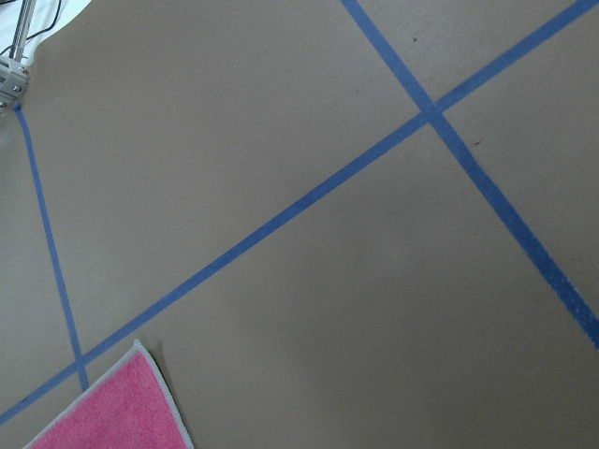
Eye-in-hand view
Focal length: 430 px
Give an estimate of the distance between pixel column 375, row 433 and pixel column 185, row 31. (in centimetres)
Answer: 40.5 centimetres
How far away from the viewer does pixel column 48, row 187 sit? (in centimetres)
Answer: 50.3 centimetres
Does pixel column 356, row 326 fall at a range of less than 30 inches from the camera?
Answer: Yes
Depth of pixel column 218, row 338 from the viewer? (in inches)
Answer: 13.8 inches
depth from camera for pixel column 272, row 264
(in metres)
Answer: 0.341 metres
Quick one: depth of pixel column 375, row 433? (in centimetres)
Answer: 28.0 centimetres
